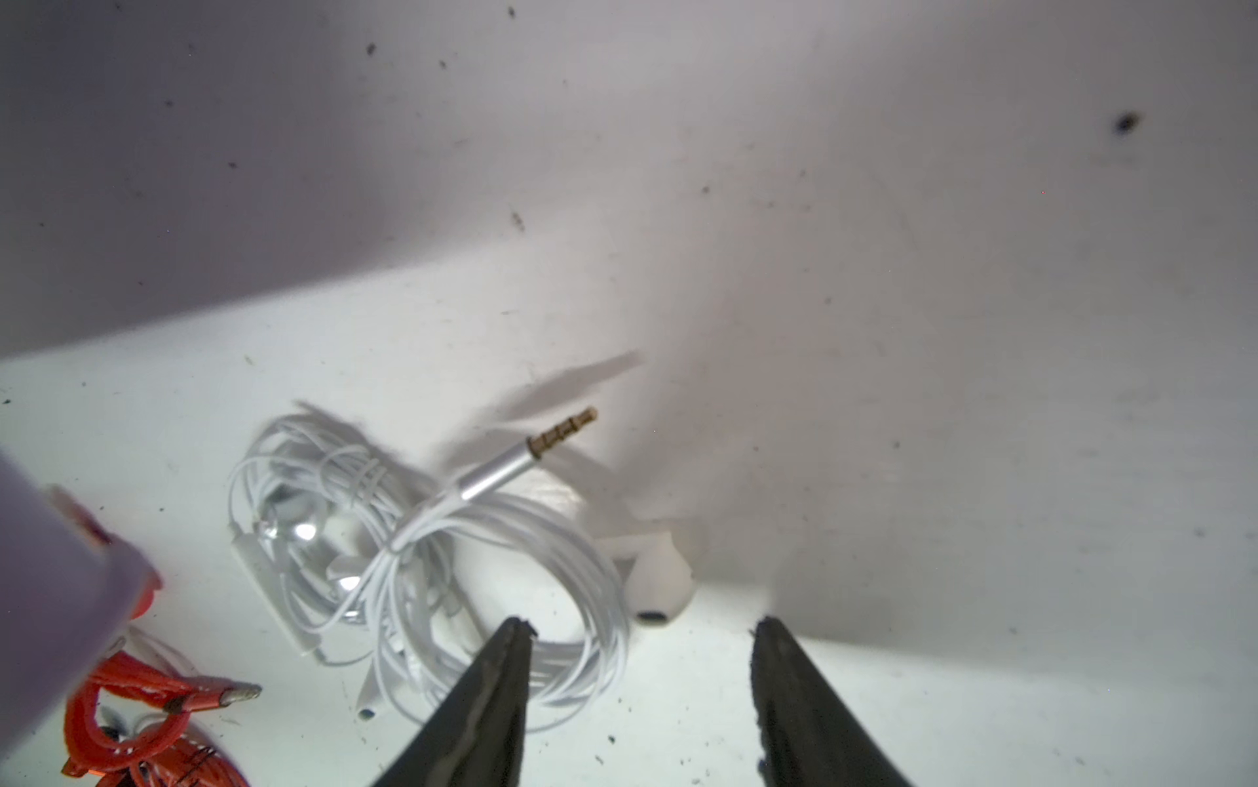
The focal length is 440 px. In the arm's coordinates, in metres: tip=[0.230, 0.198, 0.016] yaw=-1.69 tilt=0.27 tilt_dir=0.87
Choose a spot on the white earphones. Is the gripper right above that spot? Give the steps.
White earphones: at (434, 566)
Going straight down, the gripper lands at: (641, 614)
Offset right in the picture: about -0.057 m
Offset up in the picture: about 0.001 m
Picture right, in the arm's axes = (cos(yaw), sin(yaw)) = (cos(-1.69), sin(-1.69)) = (-0.119, -0.993)
Picture up, in the arm's axes = (-sin(yaw), cos(yaw)) = (0.993, -0.119)
Move = offset right * picture right + offset up * picture up = -0.057 * (-0.119, -0.993) + 0.001 * (0.993, -0.119) = (0.008, 0.056) m
New position = tip + move = (0.230, 0.198) + (0.008, 0.056) = (0.238, 0.254) m
Distance to move = sqrt(0.008^2 + 0.056^2) = 0.057 m
Lined up (within 0.02 m)? 0.057 >= 0.02, so no
